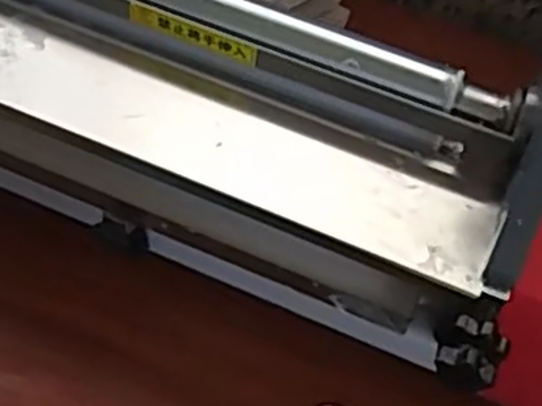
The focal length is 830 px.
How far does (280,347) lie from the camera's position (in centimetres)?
69.4

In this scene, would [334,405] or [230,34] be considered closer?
[230,34]

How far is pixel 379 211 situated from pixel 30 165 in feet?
0.863

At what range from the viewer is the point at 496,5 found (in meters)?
1.033

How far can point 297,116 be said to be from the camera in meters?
0.626

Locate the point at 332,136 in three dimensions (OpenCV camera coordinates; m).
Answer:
(0.047, -0.051, 0.625)

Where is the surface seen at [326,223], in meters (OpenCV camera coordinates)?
(0.037, 0.013, 0.554)

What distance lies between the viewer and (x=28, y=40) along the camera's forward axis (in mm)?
622

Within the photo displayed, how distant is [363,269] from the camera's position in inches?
21.98

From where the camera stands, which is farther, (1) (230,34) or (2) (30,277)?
(2) (30,277)

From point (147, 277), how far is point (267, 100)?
0.660 ft

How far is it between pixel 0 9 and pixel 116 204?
19.2 centimetres

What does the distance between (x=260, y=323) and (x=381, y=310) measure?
146 millimetres

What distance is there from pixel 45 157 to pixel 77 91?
0.180 ft

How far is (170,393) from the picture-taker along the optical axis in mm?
676

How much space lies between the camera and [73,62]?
0.626m

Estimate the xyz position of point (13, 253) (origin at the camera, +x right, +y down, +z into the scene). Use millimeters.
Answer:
(-224, 43, 735)

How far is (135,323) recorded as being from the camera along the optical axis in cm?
70.6

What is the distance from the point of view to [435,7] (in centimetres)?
106.3

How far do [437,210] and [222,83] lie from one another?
0.626 ft
